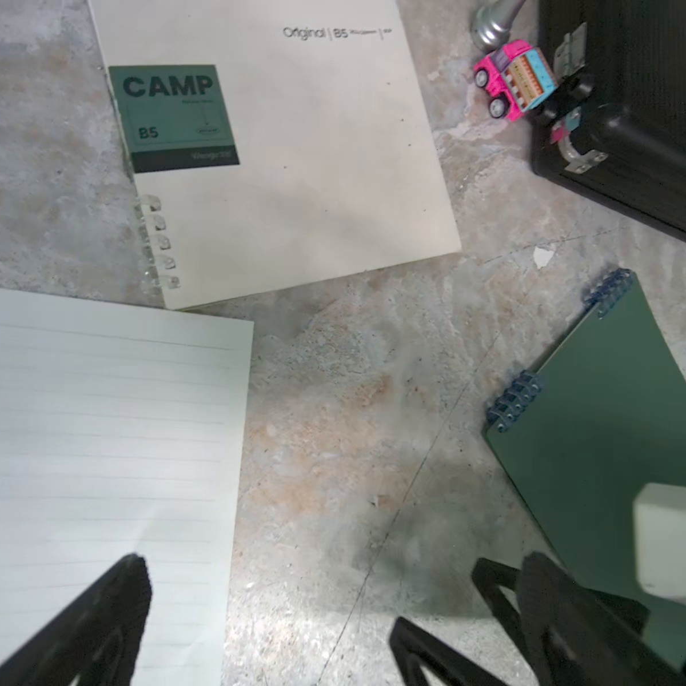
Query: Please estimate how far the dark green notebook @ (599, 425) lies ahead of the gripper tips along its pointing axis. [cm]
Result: Close to 16.9 cm.
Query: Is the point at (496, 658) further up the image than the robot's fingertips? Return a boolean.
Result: False.
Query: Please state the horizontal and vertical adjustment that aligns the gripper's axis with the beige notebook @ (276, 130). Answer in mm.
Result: To center the beige notebook @ (276, 130) on the tool axis, the gripper moves 33 mm to the left and 94 mm up.
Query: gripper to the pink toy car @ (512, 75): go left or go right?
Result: Easy: right.
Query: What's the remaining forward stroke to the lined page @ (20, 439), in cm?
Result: Around 7.5 cm to go.
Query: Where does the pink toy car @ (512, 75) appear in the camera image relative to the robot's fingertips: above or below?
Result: In the camera image, the pink toy car @ (512, 75) is above the robot's fingertips.
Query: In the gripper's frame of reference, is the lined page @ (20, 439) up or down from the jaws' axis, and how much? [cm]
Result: The up/down offset of the lined page @ (20, 439) from the tool axis, in gripper coordinates, is 2.3 cm down.
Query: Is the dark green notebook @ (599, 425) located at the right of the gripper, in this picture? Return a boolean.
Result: true
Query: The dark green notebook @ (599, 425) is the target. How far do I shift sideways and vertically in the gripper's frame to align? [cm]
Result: To center the dark green notebook @ (599, 425) on the tool axis, the gripper moves 19.9 cm to the right and 8.7 cm down.
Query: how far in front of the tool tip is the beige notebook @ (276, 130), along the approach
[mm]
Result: That'd be 197 mm.
